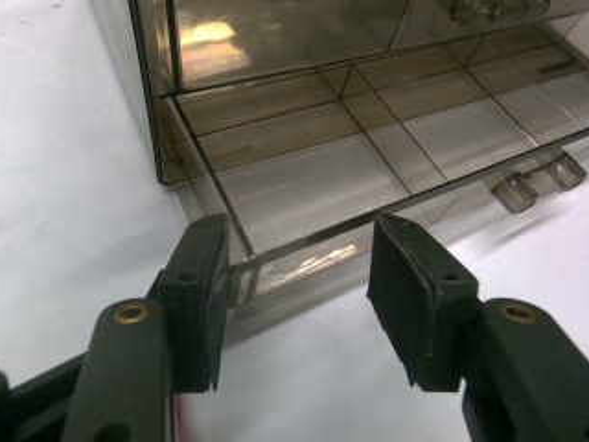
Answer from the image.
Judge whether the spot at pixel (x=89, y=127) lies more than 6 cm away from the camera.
yes
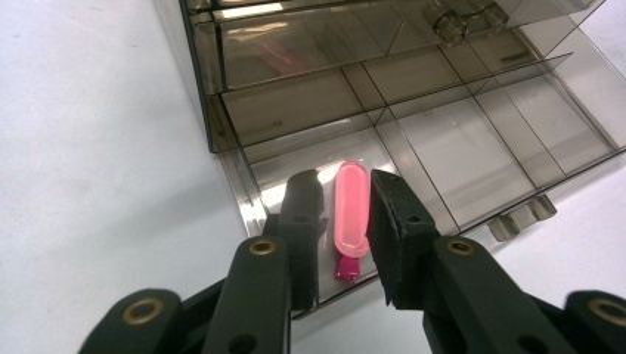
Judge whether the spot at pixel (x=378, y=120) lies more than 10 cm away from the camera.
yes
